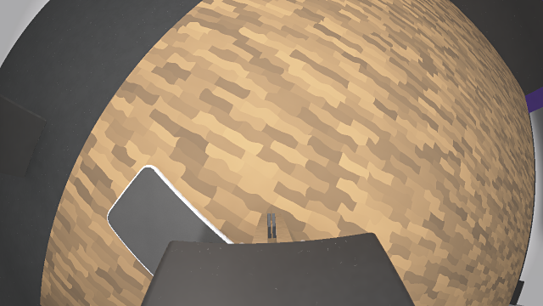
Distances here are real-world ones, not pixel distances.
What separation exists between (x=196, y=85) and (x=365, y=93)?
0.173 m

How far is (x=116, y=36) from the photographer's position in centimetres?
117.8

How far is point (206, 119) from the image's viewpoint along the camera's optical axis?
0.178 meters

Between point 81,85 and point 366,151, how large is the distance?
1861 millimetres

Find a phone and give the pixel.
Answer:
(157, 218)

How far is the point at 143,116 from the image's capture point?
172 mm

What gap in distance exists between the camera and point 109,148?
0.531 ft

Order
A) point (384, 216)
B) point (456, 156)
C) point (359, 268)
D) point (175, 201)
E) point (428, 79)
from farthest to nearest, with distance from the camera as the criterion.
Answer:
point (428, 79) → point (456, 156) → point (384, 216) → point (175, 201) → point (359, 268)

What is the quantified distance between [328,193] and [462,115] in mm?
265

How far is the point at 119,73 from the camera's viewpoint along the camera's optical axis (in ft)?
3.646

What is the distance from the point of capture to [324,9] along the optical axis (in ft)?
0.742

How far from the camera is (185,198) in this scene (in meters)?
0.159

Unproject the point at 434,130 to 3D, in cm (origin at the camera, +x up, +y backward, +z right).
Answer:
(2.8, -20.4, 20.5)

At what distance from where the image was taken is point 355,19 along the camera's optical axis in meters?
0.229

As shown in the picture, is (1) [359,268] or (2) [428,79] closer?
(1) [359,268]

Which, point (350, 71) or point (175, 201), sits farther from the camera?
point (350, 71)

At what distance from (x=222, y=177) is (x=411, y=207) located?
19.1 centimetres

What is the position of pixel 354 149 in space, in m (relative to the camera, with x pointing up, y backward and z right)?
(0.004, -0.186, 0.078)
